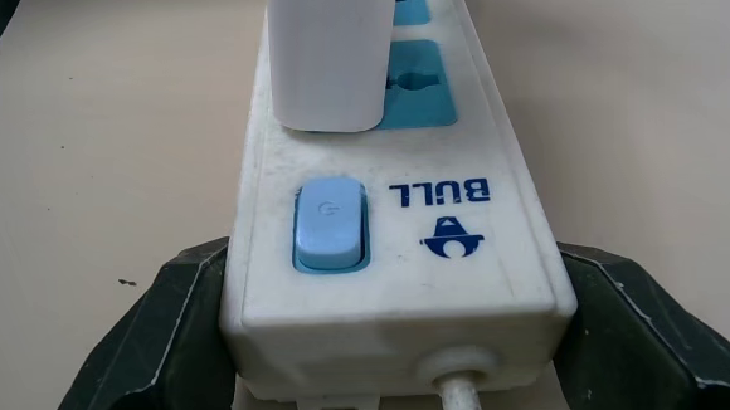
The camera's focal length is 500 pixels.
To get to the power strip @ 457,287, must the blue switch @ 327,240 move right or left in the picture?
Right.
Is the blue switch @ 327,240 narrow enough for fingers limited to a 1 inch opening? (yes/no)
Yes.
